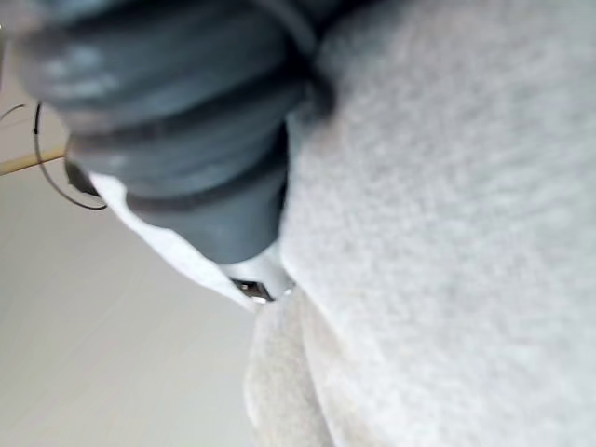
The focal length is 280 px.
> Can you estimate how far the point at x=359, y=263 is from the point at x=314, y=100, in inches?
Looks like 1.6 inches.
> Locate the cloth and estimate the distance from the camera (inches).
x=447, y=234, 2.1 inches
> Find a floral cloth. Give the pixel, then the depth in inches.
This photo doesn't show any floral cloth.
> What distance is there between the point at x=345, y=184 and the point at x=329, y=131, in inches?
About 0.5 inches apart.
